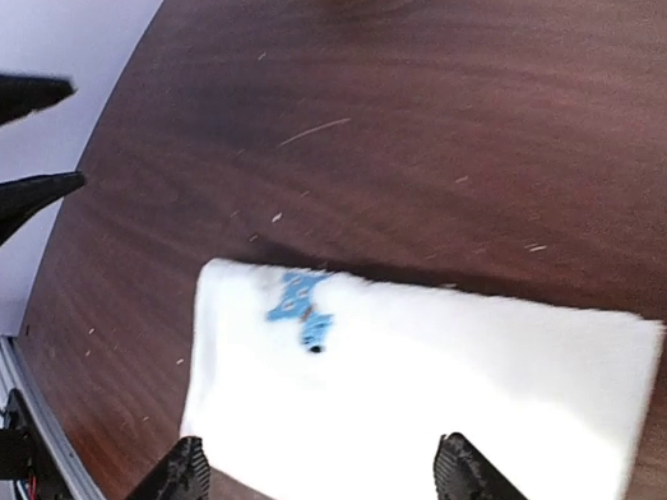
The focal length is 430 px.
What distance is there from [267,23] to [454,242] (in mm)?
263

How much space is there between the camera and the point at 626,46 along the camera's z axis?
182 mm

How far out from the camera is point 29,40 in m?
0.412

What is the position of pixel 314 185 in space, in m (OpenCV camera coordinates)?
(-0.012, -0.040, 0.268)

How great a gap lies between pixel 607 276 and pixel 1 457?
0.544 m

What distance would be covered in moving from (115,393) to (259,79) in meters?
0.289

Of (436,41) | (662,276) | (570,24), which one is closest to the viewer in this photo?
(662,276)

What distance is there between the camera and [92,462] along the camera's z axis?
32.0cm

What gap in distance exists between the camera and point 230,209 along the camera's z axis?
0.987 ft

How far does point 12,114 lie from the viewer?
0.170 metres

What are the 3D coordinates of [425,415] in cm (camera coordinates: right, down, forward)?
(4.2, 7.6, 18.7)

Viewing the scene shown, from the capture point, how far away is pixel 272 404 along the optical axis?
0.760 feet

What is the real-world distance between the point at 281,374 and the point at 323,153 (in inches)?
5.41

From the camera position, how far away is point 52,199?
0.169 m

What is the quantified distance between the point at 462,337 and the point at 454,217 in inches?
2.50

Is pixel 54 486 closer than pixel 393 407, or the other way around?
pixel 393 407

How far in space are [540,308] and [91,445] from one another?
38.0cm

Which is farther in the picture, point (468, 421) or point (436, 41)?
point (436, 41)

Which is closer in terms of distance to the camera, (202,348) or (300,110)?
(202,348)

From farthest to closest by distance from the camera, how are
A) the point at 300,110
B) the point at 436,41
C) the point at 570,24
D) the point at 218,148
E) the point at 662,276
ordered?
the point at 218,148, the point at 300,110, the point at 436,41, the point at 570,24, the point at 662,276

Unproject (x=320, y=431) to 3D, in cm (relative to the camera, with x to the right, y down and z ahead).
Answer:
(-0.6, 9.7, 21.7)

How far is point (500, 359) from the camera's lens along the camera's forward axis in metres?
0.174

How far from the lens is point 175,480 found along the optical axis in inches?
2.89
